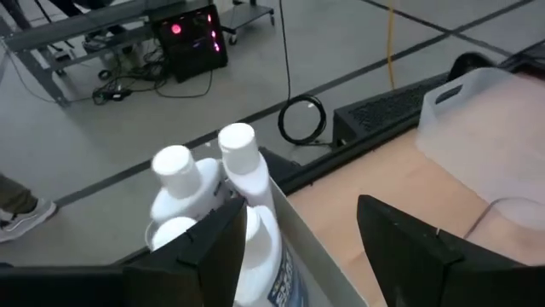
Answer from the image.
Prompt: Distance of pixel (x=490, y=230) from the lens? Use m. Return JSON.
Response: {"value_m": 0.32}

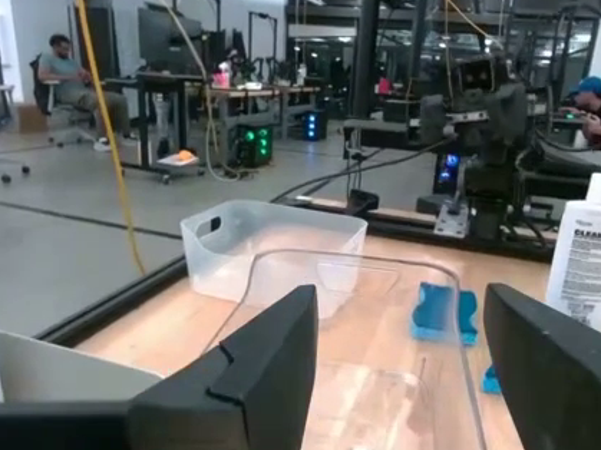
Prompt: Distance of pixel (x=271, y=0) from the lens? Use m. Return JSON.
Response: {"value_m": 5.18}

